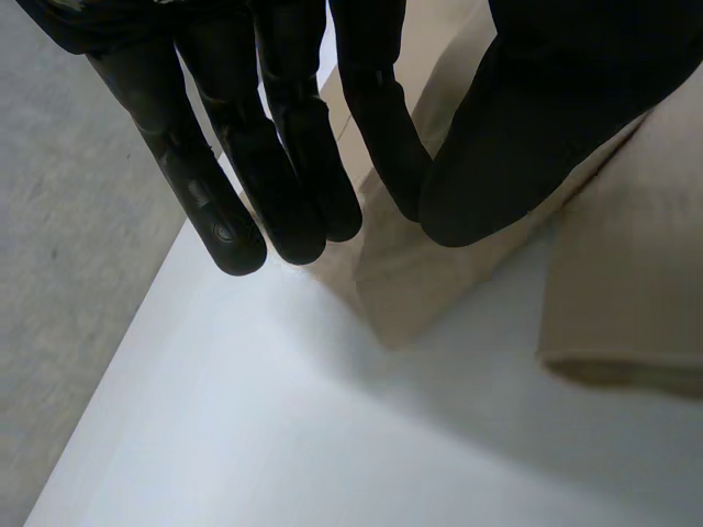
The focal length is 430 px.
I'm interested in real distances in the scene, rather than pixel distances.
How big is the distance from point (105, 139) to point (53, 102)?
5.7 centimetres

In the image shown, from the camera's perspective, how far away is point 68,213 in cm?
45.3

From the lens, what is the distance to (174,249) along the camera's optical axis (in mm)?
501

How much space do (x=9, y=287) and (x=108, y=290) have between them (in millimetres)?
87

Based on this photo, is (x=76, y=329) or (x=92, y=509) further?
(x=76, y=329)

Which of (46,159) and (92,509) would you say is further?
(46,159)

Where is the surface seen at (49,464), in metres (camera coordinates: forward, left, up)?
(0.451, 0.319, -0.209)

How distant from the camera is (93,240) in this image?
0.467 metres

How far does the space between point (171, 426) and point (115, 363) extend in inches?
8.19

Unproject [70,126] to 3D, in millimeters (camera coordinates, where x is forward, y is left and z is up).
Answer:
(450, 297, 148)

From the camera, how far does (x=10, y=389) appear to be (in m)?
0.429

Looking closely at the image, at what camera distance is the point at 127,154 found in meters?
0.484

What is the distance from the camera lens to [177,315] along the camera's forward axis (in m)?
0.397

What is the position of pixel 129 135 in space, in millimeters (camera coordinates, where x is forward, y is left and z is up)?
(484, 253, 149)

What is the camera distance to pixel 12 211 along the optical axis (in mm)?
425

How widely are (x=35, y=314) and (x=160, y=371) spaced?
18.5 centimetres

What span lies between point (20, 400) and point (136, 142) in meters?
0.298

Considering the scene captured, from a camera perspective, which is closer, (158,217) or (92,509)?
(92,509)

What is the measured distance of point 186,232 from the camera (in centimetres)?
49.9

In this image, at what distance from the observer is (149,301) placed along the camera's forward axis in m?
0.474

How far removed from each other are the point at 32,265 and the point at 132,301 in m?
0.102
